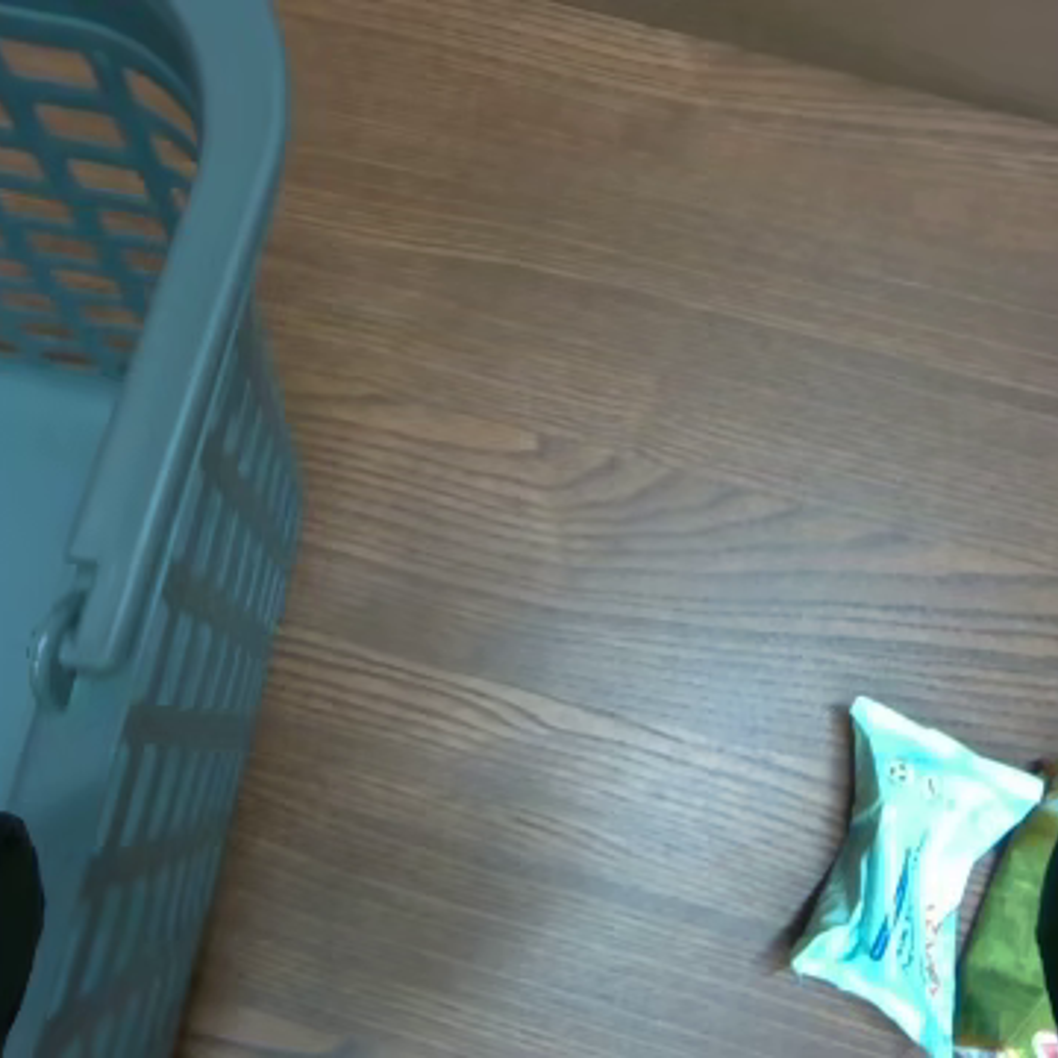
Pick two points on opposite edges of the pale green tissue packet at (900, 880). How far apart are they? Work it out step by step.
Real size: about 11.5 cm
Edges: (861, 995), (950, 740)
Size in the image = sqrt((950 - 861)^2 + (995 - 740)^2) = 270 px
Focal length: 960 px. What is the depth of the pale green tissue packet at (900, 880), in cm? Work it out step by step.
Distance = focal length * real size / size in the image = 960 * 11.5 / 270 = 40.9 cm
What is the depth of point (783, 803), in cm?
43.3
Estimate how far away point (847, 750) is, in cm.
44.0
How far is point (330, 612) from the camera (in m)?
0.45
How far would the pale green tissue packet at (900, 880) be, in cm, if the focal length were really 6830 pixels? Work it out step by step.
Distance = focal length * real size / size in the image = 6830 * 11.5 / 270 = 290.9 cm
